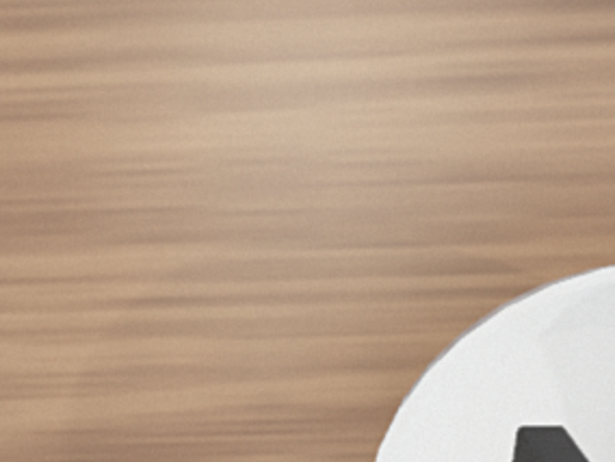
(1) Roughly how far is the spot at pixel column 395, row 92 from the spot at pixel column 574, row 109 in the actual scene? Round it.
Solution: About 0.05 m.
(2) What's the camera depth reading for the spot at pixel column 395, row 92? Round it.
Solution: About 0.23 m.
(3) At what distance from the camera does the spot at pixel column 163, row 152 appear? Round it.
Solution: About 0.23 m.
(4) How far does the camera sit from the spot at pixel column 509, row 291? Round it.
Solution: About 0.24 m.
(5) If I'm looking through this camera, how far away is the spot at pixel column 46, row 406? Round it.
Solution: About 0.24 m.
